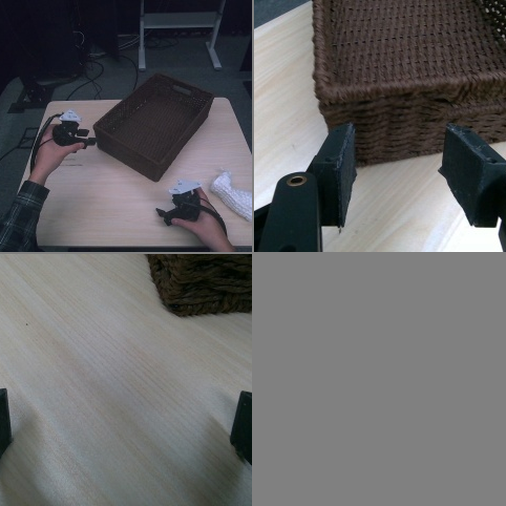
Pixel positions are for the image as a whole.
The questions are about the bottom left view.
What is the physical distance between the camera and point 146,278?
144 mm

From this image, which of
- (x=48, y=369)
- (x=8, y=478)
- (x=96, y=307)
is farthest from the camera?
(x=96, y=307)

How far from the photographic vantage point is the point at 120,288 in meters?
0.138

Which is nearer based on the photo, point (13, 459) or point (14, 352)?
point (13, 459)

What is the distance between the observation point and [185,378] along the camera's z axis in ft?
0.372

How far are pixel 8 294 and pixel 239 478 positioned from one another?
0.148 metres

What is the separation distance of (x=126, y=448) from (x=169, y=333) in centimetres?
6.6

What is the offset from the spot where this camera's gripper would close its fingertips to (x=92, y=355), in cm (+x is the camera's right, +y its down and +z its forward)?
(-1.1, -1.9, 0.1)

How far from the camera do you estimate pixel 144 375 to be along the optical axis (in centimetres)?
11.2

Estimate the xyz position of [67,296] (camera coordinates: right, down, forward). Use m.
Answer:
(-0.034, -0.049, 0.131)

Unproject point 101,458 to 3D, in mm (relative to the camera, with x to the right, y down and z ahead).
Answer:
(-10, 32, 92)

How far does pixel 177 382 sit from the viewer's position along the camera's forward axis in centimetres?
11.2

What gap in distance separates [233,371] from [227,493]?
2.22 inches

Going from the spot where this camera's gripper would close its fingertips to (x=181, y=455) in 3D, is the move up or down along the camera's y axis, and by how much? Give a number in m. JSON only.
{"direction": "down", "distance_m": 0.024}

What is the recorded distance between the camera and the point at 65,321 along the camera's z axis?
0.122 metres

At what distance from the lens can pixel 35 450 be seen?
0.089 meters

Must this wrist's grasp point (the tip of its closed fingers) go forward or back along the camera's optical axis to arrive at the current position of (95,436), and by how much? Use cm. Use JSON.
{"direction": "back", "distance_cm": 1.7}

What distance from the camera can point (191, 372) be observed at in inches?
4.55

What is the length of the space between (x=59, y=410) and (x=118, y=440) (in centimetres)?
2.9

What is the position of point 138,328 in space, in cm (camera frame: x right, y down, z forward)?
(0.7, -2.7, 12.5)

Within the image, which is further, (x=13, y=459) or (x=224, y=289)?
(x=224, y=289)

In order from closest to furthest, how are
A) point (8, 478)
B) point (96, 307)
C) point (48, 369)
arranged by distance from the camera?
point (8, 478) → point (48, 369) → point (96, 307)

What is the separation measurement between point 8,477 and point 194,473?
2.89 inches

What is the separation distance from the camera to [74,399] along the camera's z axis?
0.334 ft

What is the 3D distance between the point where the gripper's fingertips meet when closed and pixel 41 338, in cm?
4.8
